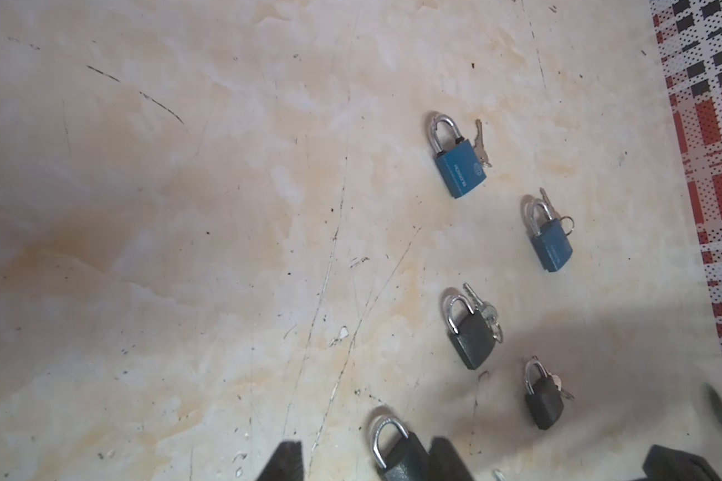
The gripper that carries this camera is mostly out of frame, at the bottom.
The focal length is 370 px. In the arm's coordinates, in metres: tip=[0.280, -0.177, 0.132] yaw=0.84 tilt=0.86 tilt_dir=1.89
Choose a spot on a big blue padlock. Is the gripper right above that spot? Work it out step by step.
Big blue padlock: at (461, 169)
Where the gripper would land: (241, 408)
Error right in the picture ≈ 0.153 m
Error up in the picture ≈ 0.159 m
Picture right, in the arm's axes = (cos(yaw), sin(yaw)) = (cos(0.84), sin(0.84)) = (0.667, 0.745)
Picture up, in the arm's axes = (-sin(yaw), cos(yaw)) = (-0.745, 0.667)
Move = error right × picture right + error up × picture up = 0.153 × (0.667, 0.745) + 0.159 × (-0.745, 0.667) = (-0.016, 0.220) m
Target = tip + move = (0.280, -0.177) + (-0.016, 0.220) = (0.264, 0.043) m
Length of the move = √((-0.016)² + 0.220²) = 0.221 m
Lined up (within 0.02 m)? 0.221 ≥ 0.02, so no
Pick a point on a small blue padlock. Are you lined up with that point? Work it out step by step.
Small blue padlock: at (549, 241)
Where the gripper would land: (241, 408)
Error right in the picture ≈ 0.264 m
Error up in the picture ≈ 0.119 m
Picture right, in the arm's axes = (cos(yaw), sin(yaw)) = (cos(0.84), sin(0.84)) = (0.667, 0.745)
Picture up, in the arm's axes = (-sin(yaw), cos(yaw)) = (-0.745, 0.667)
Move = error right × picture right + error up × picture up = 0.264 × (0.667, 0.745) + 0.119 × (-0.745, 0.667) = (0.087, 0.276) m
Target = tip + move = (0.280, -0.177) + (0.087, 0.276) = (0.367, 0.099) m
Length of the move = √(0.087² + 0.276²) = 0.289 m
Lined up (within 0.02 m)? 0.289 ≥ 0.02, so no
